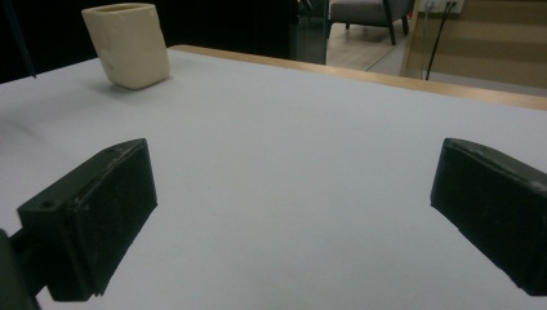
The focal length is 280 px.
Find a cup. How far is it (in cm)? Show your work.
Location: (130, 44)
Opposite edges: (97, 53), (163, 35)
Size in pixels = √((163 - 97)² + (53 - 35)²) = 68 px
Physical size ≈ 9.8 cm
Depth = focal length · physical size / size in pixels = 280 · 9.8 / 68 = 40.4 cm
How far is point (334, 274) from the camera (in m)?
0.166
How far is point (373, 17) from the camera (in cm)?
307.8
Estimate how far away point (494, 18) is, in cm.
117.7
